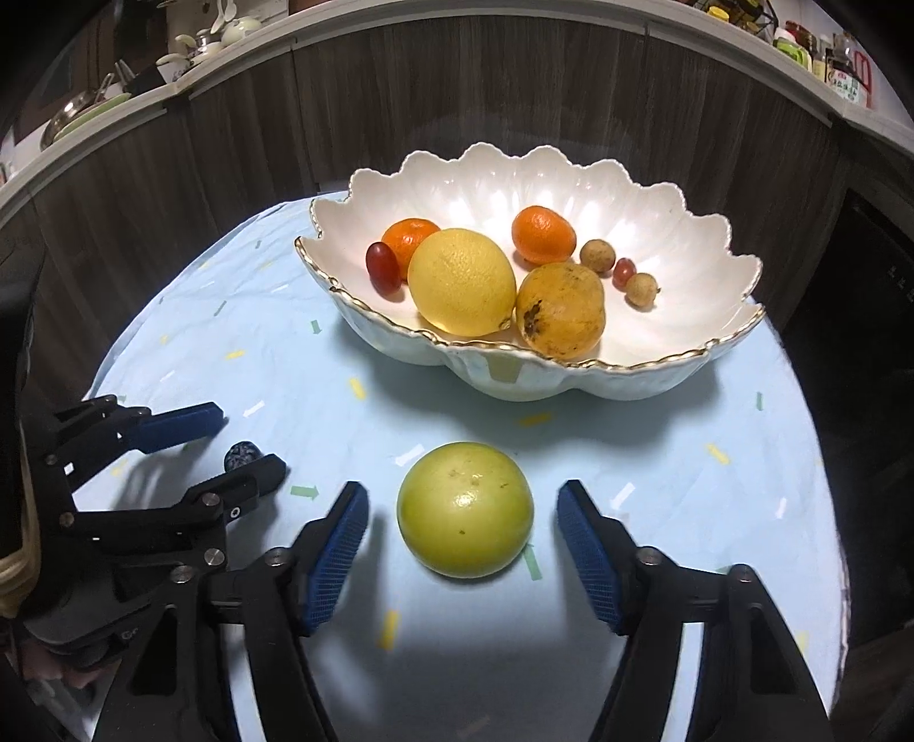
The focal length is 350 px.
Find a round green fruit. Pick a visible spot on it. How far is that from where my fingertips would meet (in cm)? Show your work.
Where the fingertips would meet: pixel (464, 490), depth ≈ 12.9 cm
Round green fruit: pixel (465, 508), depth ≈ 10.0 cm
Forward = object depth − fingertip depth = 10.0 − 12.9 = -2.9 cm
Right of the fingertips ≈ 0.0 cm
Down from the fingertips ≈ -0.3 cm
Straight-line distance = √(forward² + right² + down²) = √((-2.9)² + 0.0² + (-0.3)²) = 2.9 cm
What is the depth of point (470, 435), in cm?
16.3
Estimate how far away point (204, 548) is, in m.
0.085
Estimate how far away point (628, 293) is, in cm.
21.1
